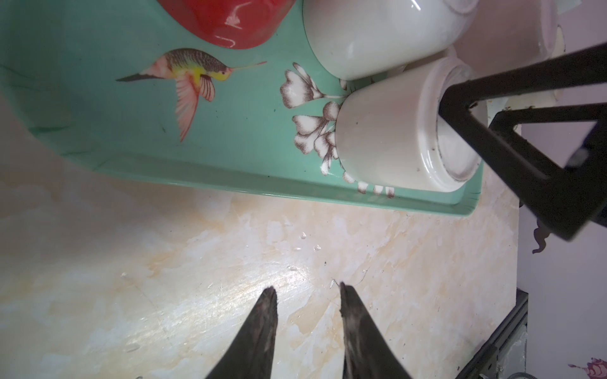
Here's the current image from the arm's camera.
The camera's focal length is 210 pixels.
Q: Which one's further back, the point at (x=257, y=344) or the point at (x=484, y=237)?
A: point at (x=484, y=237)
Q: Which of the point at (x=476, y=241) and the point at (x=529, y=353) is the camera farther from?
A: point at (x=529, y=353)
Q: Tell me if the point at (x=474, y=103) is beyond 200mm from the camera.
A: Nope.
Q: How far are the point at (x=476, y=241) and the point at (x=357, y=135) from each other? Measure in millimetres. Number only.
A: 346
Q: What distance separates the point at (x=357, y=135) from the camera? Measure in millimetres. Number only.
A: 166
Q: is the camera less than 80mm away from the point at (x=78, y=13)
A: Nope.
